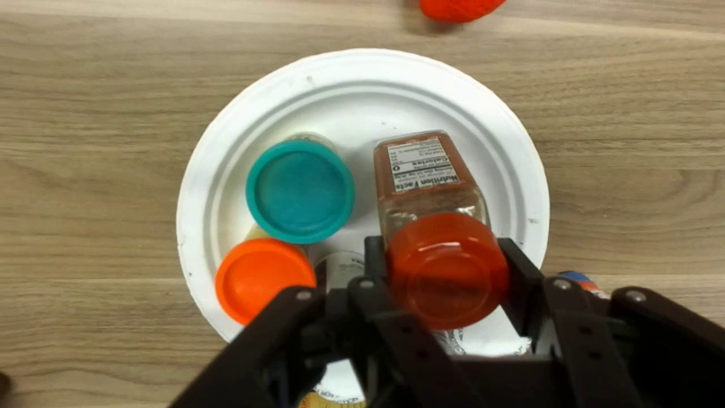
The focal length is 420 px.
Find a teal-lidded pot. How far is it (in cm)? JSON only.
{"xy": [301, 185], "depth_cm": 19.5}
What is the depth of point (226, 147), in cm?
22.2
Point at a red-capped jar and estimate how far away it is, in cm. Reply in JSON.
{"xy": [446, 261], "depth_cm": 14.3}
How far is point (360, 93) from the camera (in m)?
0.221
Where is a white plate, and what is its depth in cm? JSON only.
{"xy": [361, 97], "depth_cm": 22.4}
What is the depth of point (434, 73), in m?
0.213
